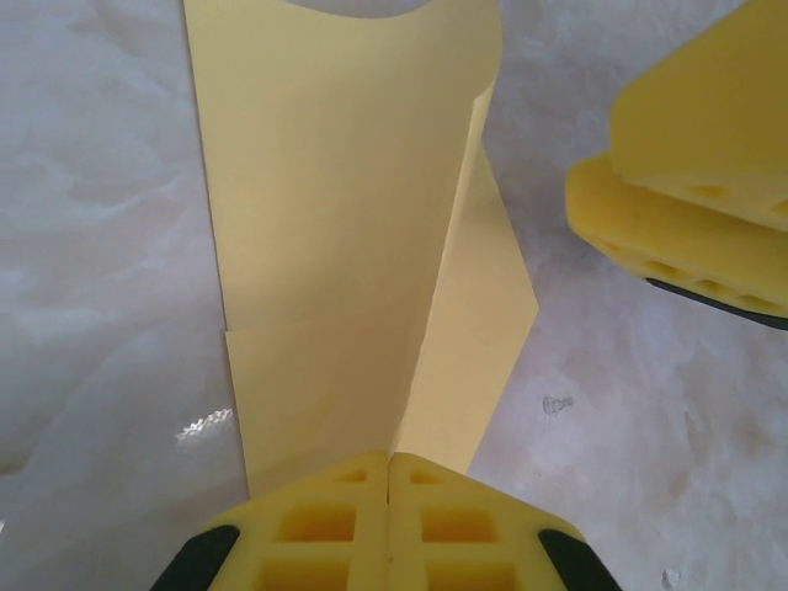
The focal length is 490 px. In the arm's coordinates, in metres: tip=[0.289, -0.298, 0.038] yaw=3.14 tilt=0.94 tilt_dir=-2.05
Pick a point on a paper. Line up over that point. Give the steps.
Paper: pixel (346, 246)
Spot straight below the gripper: (334, 475)
Error right in the picture ≈ 0.001 m
Error up in the picture ≈ 0.059 m
Picture right, in the arm's axes = (cos(yaw), sin(yaw)) = (cos(3.14), sin(3.14)) = (-1.000, 0.002)
Picture up, in the arm's axes = (-sin(yaw), cos(yaw)) = (-0.002, -1.000)
Move = error right × picture right + error up × picture up = 0.001 × (-1.000, 0.002) + 0.059 × (-0.002, -1.000) = (-0.001, -0.059) m
Goal = tip + move = (0.289, -0.298) + (-0.001, -0.059) = (0.288, -0.357) m
Length of the move = √((-0.001)² + (-0.059)²) = 0.059 m
Lined up to begin with (within 0.02 m)? 0.059 ≥ 0.02, so no
